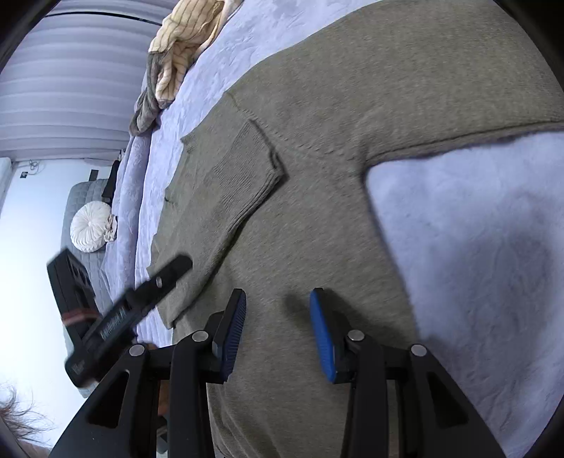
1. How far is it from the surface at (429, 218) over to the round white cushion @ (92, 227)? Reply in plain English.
The 3D distance between the surface at (429, 218) and the round white cushion @ (92, 227) comes to 1611mm.
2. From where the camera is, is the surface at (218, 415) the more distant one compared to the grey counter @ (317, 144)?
I don't see a grey counter.
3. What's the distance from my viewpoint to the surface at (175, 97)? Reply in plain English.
The surface at (175, 97) appears at a camera distance of 388mm.
